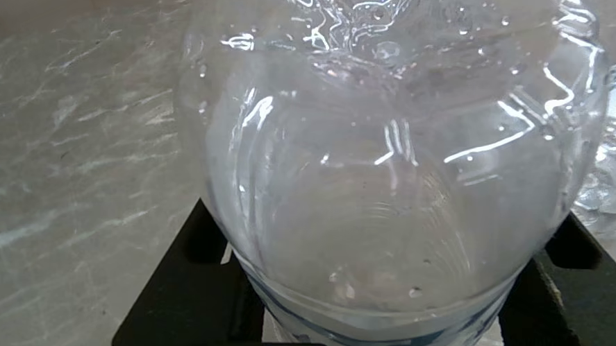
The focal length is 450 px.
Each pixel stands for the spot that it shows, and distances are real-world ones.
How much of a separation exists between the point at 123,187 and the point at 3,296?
76mm

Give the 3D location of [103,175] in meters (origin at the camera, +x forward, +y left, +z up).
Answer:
(0.271, 0.119, -0.001)

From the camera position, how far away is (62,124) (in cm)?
29.6

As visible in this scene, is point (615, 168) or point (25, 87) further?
point (25, 87)

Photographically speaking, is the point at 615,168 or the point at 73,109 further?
the point at 73,109

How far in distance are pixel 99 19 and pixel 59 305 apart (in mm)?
238

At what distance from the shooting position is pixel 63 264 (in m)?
0.237

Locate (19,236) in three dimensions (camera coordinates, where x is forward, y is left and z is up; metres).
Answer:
(0.247, 0.151, -0.033)

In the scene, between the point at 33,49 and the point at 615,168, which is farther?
the point at 33,49

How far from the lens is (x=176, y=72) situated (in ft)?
1.065

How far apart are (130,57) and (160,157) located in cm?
10.4

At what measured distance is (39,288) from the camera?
9.05 inches

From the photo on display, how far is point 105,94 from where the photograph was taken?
31.3cm

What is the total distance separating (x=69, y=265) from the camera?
237 mm

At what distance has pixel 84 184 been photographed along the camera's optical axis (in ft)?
0.878

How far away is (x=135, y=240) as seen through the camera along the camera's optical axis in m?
0.245

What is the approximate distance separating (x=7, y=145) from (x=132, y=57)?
0.101 m
